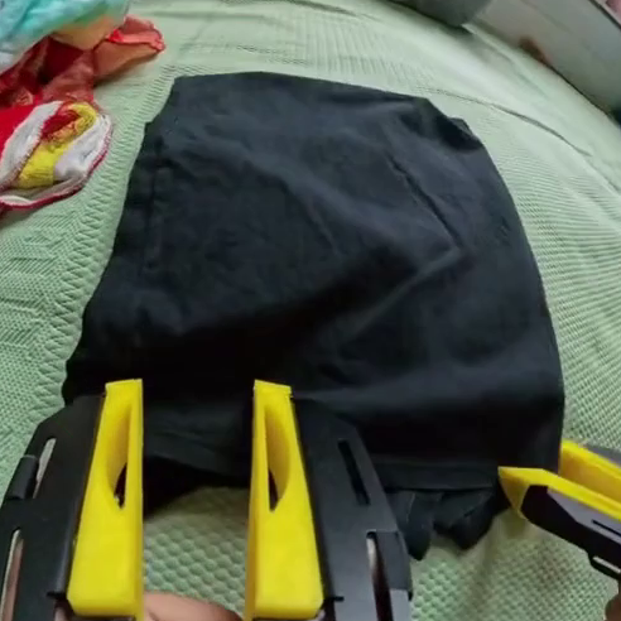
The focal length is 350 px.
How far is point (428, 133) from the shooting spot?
33.4 cm

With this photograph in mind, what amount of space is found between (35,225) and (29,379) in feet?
0.367

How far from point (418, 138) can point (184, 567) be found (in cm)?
38.2

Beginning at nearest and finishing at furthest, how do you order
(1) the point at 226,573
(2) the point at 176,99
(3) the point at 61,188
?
(1) the point at 226,573
(3) the point at 61,188
(2) the point at 176,99

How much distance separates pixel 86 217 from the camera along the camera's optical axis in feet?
0.669

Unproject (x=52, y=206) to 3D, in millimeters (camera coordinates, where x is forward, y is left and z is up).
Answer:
(203, 170, 85)

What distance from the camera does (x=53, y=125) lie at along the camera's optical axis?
21.8 centimetres

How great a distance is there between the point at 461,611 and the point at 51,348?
0.963 ft

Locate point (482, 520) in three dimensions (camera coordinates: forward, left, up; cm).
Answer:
(18.0, -11.2, -11.3)

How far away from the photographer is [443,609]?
0.516 ft

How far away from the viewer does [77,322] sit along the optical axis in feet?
0.567

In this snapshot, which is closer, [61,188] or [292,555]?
[292,555]

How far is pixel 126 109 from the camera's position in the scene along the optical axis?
27.8cm

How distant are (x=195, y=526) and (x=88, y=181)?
24.2cm

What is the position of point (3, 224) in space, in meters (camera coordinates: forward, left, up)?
(0.188, 0.206, 0.078)

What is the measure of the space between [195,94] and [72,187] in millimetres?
155

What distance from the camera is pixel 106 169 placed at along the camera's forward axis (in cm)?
22.8

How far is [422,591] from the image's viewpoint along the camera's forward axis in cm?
16.0

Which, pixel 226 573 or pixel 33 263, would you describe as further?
pixel 33 263

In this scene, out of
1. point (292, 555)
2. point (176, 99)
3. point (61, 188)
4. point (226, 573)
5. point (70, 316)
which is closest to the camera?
point (292, 555)

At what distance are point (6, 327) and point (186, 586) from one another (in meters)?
0.185

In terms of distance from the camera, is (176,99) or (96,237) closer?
(96,237)

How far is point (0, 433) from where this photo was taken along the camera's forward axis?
131mm
